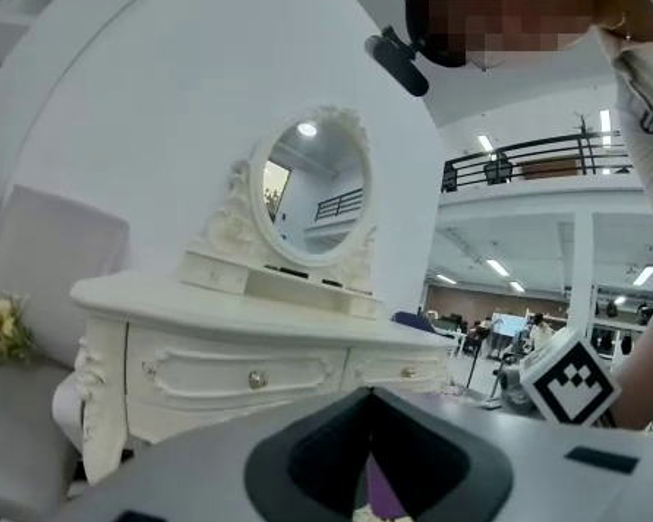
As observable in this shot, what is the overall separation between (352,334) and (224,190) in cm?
58.0

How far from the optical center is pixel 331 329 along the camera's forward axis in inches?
17.01

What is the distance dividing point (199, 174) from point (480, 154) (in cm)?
401.1

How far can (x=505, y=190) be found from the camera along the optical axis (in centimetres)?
228.3

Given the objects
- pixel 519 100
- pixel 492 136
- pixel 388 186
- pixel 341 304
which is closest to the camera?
pixel 341 304

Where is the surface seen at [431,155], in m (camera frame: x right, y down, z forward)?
(0.641, -0.685, 1.240)

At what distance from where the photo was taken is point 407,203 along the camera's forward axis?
1098mm

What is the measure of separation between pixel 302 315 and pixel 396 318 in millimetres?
690

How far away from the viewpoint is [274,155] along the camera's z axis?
2.502ft

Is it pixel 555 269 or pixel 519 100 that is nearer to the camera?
pixel 519 100

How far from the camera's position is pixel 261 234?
727 millimetres

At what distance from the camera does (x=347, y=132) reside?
88.2cm

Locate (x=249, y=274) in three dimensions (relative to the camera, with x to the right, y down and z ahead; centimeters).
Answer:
(-21.5, 3.5, 61.6)

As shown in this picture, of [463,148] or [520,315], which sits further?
[520,315]

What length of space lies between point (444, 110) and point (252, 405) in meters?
5.279

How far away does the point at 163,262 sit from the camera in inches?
23.19

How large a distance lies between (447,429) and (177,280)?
62.5cm

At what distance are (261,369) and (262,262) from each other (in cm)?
44.1

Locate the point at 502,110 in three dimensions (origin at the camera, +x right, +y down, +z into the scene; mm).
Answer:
(3186, -2982, 2965)

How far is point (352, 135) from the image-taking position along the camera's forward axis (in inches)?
35.10

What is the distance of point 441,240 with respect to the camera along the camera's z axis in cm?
405.7

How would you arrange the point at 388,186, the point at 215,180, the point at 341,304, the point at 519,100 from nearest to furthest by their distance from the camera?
the point at 215,180
the point at 341,304
the point at 388,186
the point at 519,100

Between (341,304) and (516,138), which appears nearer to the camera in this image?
(341,304)
